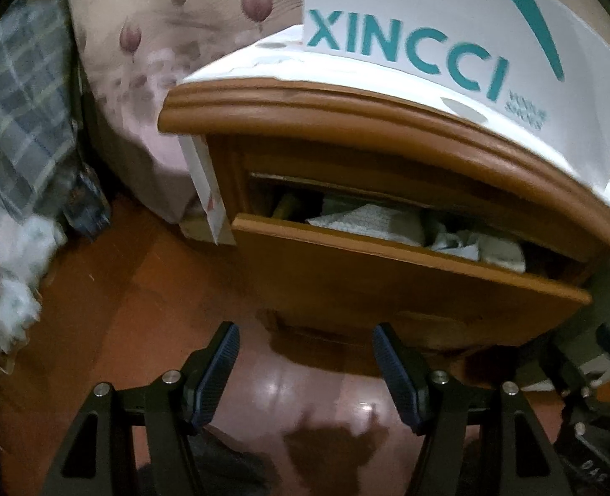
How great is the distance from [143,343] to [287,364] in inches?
13.52

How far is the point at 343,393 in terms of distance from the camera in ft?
1.483

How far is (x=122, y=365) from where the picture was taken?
1.474 ft

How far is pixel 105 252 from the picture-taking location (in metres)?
0.633

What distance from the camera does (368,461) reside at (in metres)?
0.363

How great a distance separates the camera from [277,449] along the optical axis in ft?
1.253

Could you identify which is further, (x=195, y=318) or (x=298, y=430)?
(x=195, y=318)

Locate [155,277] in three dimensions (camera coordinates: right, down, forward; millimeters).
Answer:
(-391, 75, 593)

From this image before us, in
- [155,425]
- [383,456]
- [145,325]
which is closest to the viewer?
[155,425]

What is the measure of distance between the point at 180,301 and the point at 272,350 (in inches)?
9.91

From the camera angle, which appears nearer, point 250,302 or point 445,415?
point 445,415

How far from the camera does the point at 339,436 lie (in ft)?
1.310

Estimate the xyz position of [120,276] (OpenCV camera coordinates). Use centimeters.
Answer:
(-51.6, 7.6, 58.8)

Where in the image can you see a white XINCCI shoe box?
(435, 34)

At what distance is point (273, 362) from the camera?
48.9 cm

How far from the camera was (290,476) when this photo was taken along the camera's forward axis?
0.344 meters

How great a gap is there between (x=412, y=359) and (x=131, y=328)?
646mm

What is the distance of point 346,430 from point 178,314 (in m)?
0.447
